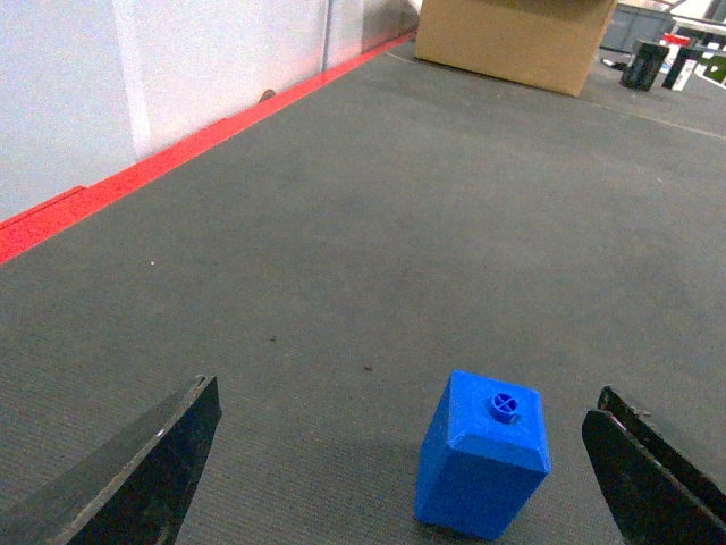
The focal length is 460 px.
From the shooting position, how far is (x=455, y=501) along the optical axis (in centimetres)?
20.9

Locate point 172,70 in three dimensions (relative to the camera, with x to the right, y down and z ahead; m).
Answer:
(-0.243, -0.262, 0.549)

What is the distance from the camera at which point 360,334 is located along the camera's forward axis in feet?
1.096

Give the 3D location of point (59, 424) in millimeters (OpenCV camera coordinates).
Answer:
(-169, 76, 243)

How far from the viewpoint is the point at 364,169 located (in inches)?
22.96

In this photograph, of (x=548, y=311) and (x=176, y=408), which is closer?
(x=176, y=408)

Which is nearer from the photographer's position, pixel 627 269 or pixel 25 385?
pixel 25 385

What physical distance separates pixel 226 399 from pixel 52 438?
0.291ft

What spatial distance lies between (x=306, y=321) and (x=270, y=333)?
0.029 meters

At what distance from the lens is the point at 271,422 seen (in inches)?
10.33

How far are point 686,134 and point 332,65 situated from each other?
85.9 centimetres

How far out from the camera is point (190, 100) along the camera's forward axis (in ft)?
1.952

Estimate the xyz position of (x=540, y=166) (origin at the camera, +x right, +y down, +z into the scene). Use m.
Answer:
(0.267, -0.185, 0.705)

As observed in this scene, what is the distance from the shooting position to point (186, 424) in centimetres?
8.6

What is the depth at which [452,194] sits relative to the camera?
0.562 metres

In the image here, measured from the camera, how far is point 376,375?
0.304 meters

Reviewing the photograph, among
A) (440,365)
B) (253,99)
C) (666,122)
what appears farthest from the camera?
(666,122)

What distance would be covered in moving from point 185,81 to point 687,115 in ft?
4.455

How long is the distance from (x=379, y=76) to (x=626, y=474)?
106.2cm

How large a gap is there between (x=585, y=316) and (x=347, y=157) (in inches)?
14.44

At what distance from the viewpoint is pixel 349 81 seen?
940 millimetres

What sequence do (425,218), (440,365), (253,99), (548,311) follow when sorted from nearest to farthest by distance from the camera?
(440,365) < (548,311) < (425,218) < (253,99)

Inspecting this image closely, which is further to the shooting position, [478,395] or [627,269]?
[627,269]
